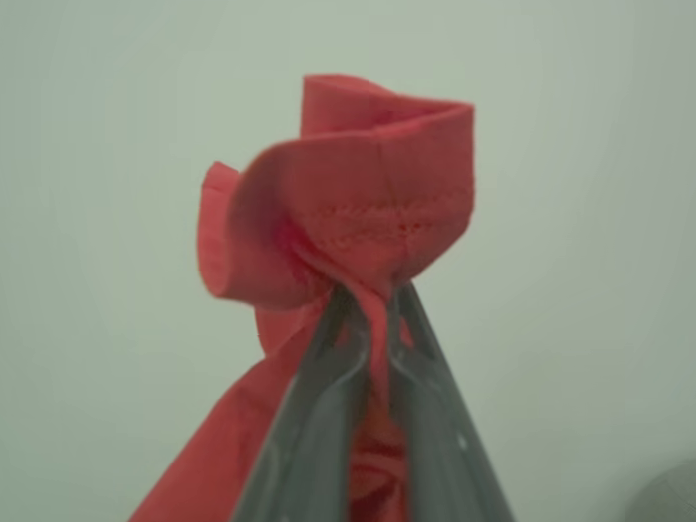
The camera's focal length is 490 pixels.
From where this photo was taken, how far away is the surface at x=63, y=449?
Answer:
592 millimetres
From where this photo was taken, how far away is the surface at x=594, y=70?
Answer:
605 millimetres
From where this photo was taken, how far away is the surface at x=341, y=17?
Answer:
569 millimetres
